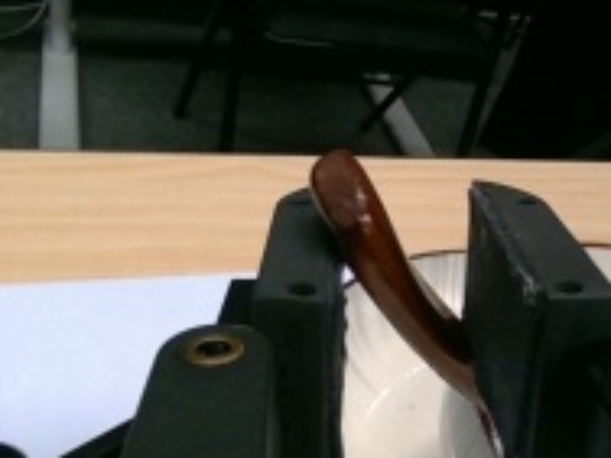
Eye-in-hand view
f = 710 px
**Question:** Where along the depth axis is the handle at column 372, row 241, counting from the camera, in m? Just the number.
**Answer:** 0.09

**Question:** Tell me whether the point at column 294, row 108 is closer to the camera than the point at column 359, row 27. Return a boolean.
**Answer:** False

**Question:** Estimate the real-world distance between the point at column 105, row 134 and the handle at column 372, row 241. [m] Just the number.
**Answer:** 1.40

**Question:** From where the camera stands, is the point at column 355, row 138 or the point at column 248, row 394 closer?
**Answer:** point at column 248, row 394

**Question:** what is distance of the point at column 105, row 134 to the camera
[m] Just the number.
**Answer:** 1.42

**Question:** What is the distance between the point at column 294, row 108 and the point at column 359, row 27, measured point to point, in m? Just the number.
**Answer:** 0.61

